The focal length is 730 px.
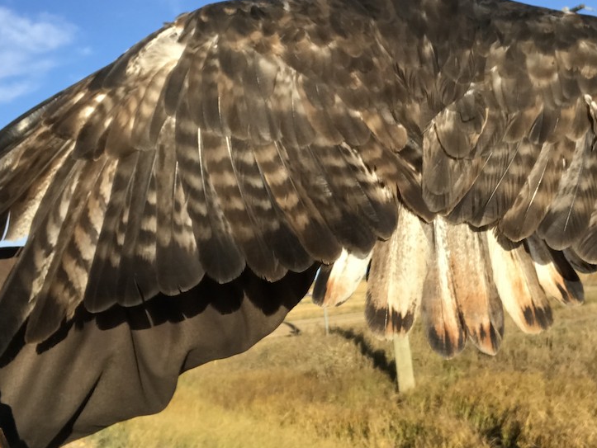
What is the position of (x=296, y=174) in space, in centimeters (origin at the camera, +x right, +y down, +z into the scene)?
(0, -16, 233)

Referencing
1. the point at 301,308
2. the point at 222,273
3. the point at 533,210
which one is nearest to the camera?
the point at 222,273

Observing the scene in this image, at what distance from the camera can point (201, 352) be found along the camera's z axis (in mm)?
2273

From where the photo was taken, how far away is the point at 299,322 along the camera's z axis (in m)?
24.4

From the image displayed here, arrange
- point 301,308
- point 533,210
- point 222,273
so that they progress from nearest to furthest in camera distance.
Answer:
point 222,273 < point 533,210 < point 301,308

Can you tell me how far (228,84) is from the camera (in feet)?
7.85

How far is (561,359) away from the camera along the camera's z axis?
12176 millimetres

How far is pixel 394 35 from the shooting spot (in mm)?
2786

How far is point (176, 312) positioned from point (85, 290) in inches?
11.7

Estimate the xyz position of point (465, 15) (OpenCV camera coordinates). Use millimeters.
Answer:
(694, -870, 2957)

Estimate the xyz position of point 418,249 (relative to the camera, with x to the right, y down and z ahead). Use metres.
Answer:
(0.45, 0.09, 2.70)

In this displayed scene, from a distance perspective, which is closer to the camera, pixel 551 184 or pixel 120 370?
pixel 120 370

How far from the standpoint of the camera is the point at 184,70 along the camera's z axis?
7.86 feet

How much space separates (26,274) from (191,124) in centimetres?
67

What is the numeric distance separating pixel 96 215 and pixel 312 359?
47.7 ft

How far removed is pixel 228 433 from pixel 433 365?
17.4 feet

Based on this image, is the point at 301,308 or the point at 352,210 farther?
the point at 301,308

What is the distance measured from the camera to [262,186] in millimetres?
2303

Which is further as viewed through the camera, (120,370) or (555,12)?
(555,12)

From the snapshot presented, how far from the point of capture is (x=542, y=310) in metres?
2.75

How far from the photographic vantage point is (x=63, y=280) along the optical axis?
210cm

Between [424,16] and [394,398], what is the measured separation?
1084 cm

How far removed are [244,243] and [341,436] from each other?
896cm
